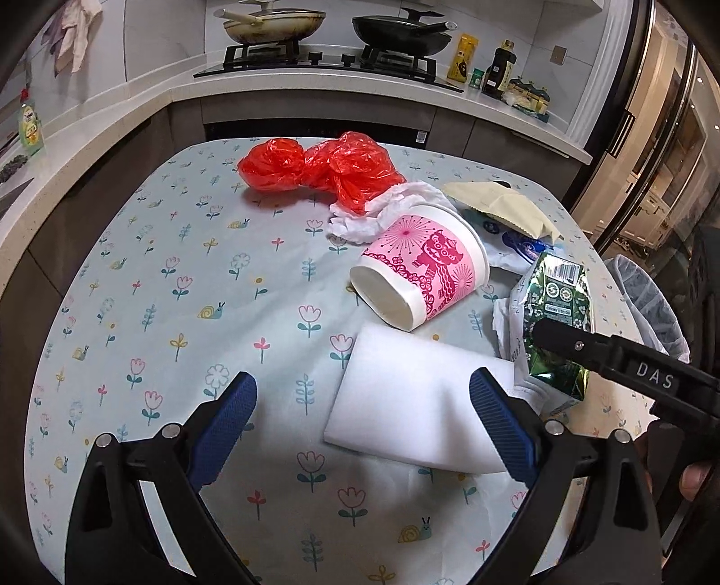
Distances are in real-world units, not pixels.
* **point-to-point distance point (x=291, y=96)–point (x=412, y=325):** 24 in
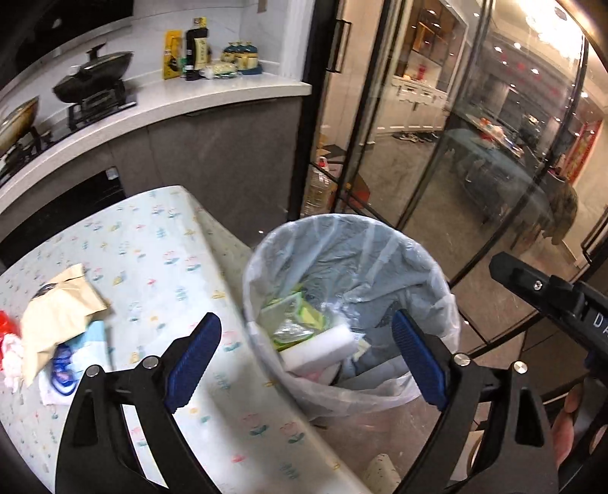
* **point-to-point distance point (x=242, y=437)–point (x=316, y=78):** 36 in
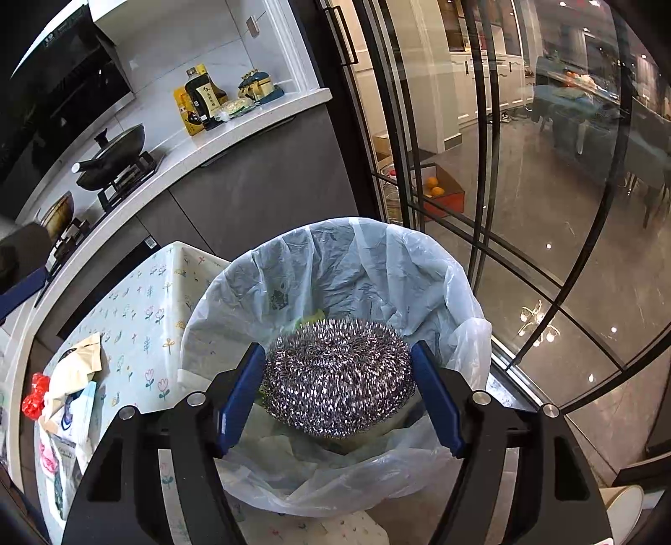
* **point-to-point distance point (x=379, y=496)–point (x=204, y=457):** 4 in
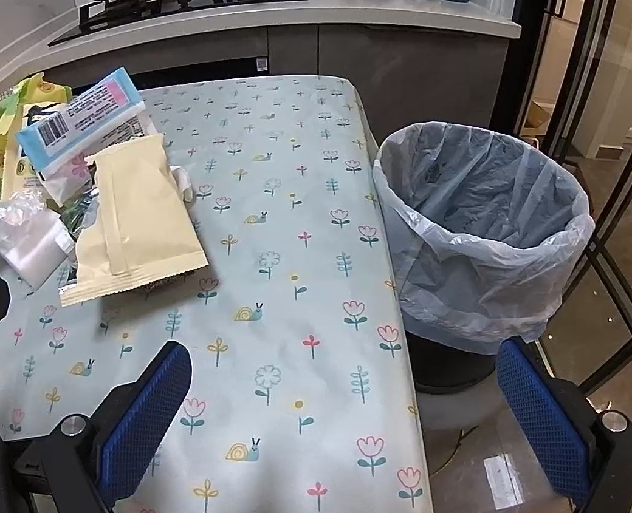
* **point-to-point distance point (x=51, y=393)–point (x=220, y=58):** 32 in
